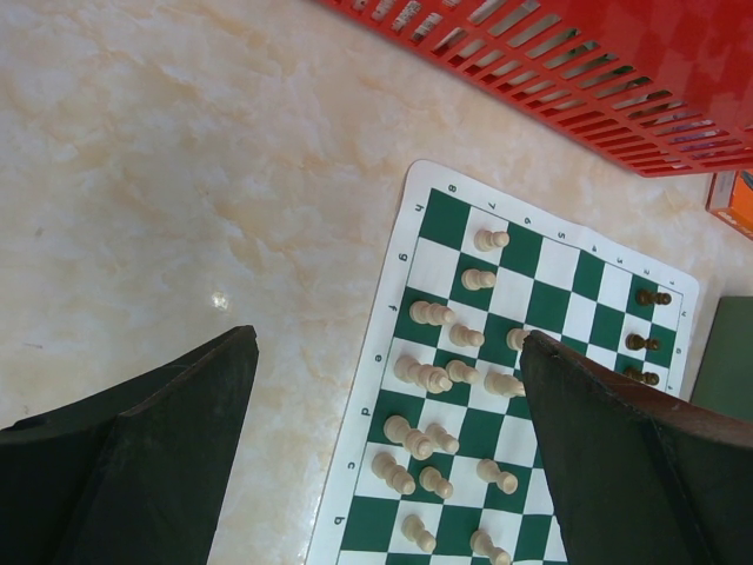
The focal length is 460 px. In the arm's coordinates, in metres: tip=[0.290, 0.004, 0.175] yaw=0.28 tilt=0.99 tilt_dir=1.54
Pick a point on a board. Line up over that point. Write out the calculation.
Board: pixel (568, 283)
Where the gripper would land: (283, 325)
Error right in the image ≈ 0.240 m
Error up in the image ≈ 0.031 m
Image right, in the arm's axes = (cos(yaw), sin(yaw)) = (cos(0.28), sin(0.28)) = (0.961, 0.276)
Image up, in the arm's axes = (-sin(yaw), cos(yaw)) = (-0.276, 0.961)
Move = error right * image right + error up * image up = 0.240 * (0.961, 0.276) + 0.031 * (-0.276, 0.961) = (0.222, 0.096) m
Goal = tip + move = (0.290, 0.004) + (0.222, 0.096) = (0.512, 0.100) m
Distance to move = sqrt(0.222^2 + 0.096^2) = 0.242 m
Lined up already (within 0.02 m)? 0.242 >= 0.02, so no
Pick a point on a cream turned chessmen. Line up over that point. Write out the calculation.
Cream turned chessmen: pixel (398, 430)
Where the gripper would land: (283, 325)
Error right in the image ≈ 0.075 m
Error up in the image ≈ -0.072 m
Image right, in the arm's axes = (cos(yaw), sin(yaw)) = (cos(0.28), sin(0.28)) = (0.961, 0.276)
Image up, in the arm's axes = (-sin(yaw), cos(yaw)) = (-0.276, 0.961)
Move = error right * image right + error up * image up = 0.075 * (0.961, 0.276) + (-0.072) * (-0.276, 0.961) = (0.092, -0.048) m
Goal = tip + move = (0.290, 0.004) + (0.092, -0.048) = (0.382, -0.044) m
Distance to move = sqrt(0.092^2 + (-0.048)^2) = 0.104 m
Lined up already (within 0.02 m)? 0.104 >= 0.02, so no
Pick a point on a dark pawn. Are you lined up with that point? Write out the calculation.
Dark pawn: pixel (644, 297)
Where the gripper would land: (283, 325)
Error right in the image ≈ 0.325 m
Error up in the image ≈ 0.019 m
Image right, in the arm's axes = (cos(yaw), sin(yaw)) = (cos(0.28), sin(0.28)) = (0.961, 0.276)
Image up, in the arm's axes = (-sin(yaw), cos(yaw)) = (-0.276, 0.961)
Move = error right * image right + error up * image up = 0.325 * (0.961, 0.276) + 0.019 * (-0.276, 0.961) = (0.307, 0.108) m
Goal = tip + move = (0.290, 0.004) + (0.307, 0.108) = (0.597, 0.112) m
Distance to move = sqrt(0.307^2 + 0.108^2) = 0.325 m
Lined up (within 0.02 m)? 0.325 >= 0.02, so no
